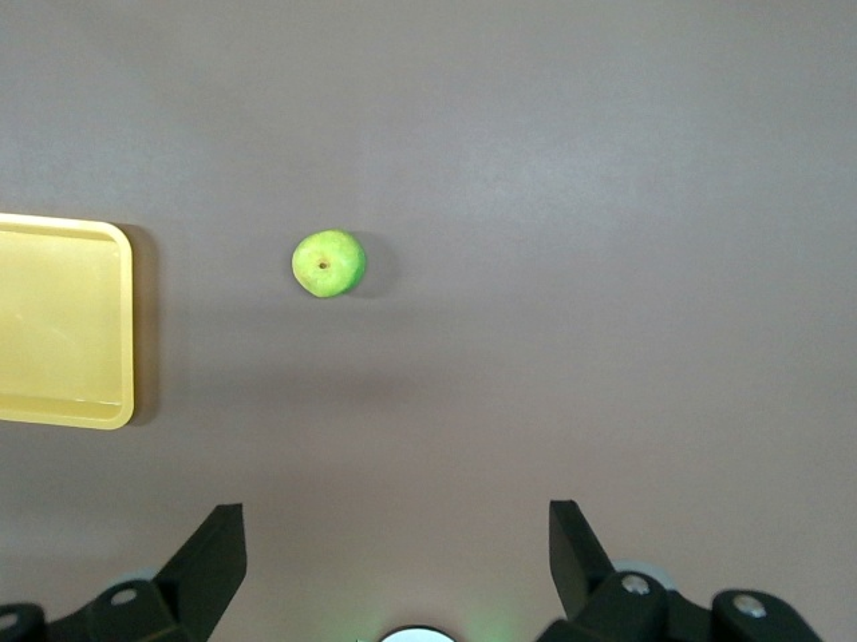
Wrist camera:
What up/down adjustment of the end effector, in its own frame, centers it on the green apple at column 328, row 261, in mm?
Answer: 80 millimetres up
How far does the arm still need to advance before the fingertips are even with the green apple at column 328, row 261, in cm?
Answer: Around 42.4 centimetres
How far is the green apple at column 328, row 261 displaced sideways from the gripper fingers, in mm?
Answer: 99 millimetres to the left
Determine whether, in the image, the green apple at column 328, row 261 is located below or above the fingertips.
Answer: Above
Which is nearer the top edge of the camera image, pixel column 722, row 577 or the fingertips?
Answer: The fingertips
